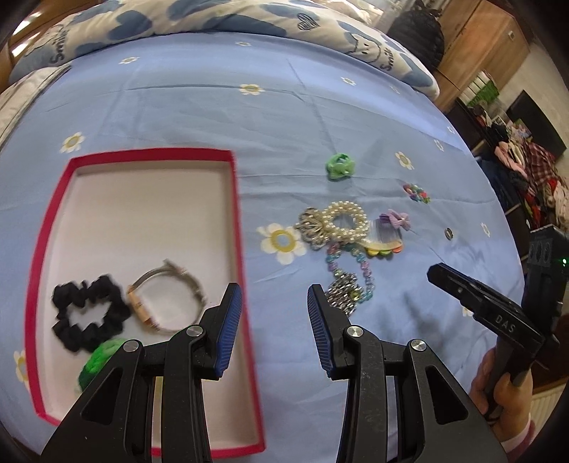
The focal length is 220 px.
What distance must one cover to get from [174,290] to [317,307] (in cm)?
12.8

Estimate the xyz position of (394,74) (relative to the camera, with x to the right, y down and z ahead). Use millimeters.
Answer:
(536, -711, 677)

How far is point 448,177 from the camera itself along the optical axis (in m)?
0.42

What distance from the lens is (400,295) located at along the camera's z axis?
8.88 inches

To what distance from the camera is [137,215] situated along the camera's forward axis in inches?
7.46

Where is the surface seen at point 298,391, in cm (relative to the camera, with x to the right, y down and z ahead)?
(2.0, 13.5, 15.2)

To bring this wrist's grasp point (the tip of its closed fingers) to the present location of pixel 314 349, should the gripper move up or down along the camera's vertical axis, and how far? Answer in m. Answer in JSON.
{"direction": "down", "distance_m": 0.068}

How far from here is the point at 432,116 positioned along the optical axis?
636 millimetres

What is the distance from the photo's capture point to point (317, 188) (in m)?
0.27

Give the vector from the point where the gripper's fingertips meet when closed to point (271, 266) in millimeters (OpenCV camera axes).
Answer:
(-3, -5, 74)

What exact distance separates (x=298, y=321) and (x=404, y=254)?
6.92 inches

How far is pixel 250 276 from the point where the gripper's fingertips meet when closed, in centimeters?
6.7

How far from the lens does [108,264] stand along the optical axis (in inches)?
6.29

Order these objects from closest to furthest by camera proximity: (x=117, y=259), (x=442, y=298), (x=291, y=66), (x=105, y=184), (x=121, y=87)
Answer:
(x=117, y=259), (x=105, y=184), (x=442, y=298), (x=121, y=87), (x=291, y=66)

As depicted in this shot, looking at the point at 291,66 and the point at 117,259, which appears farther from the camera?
the point at 291,66

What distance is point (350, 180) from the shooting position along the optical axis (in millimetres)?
292

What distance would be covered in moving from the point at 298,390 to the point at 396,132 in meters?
0.54

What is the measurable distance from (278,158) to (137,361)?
0.26 metres

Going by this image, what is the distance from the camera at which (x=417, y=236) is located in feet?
0.93

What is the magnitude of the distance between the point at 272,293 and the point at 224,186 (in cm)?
12.5

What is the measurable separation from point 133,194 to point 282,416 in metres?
0.26

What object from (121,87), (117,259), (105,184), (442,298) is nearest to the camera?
(117,259)

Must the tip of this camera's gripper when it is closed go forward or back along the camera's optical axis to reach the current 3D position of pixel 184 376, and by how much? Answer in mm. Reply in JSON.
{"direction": "back", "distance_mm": 76}

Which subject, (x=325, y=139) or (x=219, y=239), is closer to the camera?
(x=219, y=239)

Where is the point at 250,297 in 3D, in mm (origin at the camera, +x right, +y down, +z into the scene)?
(-21, 55, 185)

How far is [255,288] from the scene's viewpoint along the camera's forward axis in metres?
0.19

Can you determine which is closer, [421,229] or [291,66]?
[421,229]
